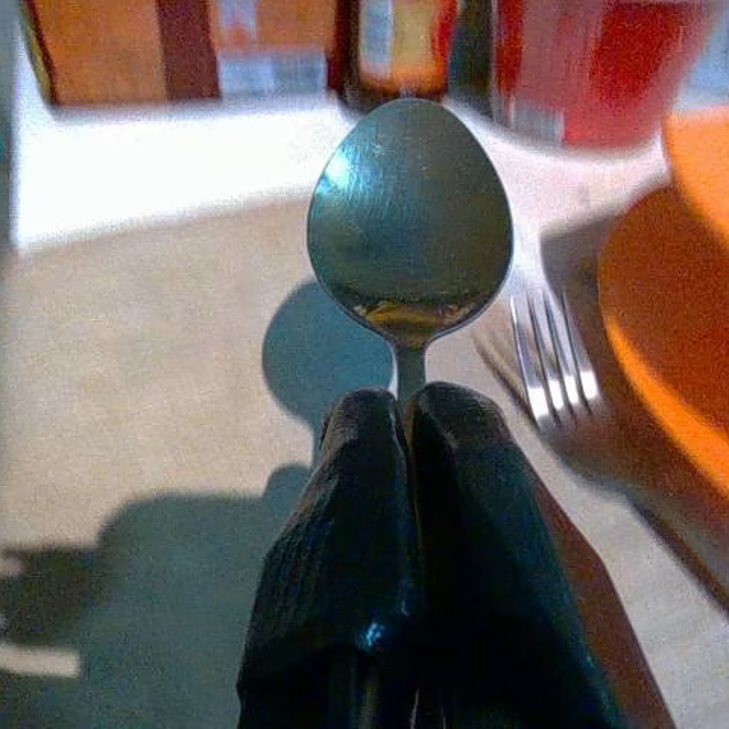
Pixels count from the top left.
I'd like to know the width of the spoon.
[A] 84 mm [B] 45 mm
B
